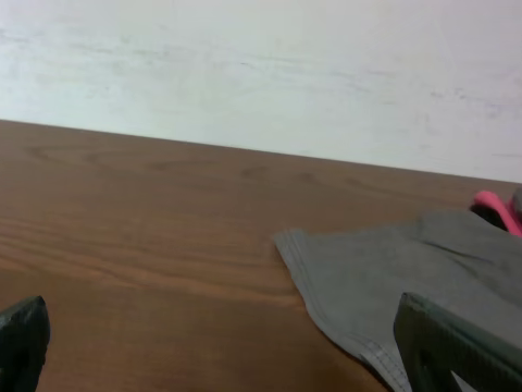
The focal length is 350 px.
**Hey, is the grey cloth near (x=445, y=257) within 20 cm of your fingertips right now? (yes/no)**
no

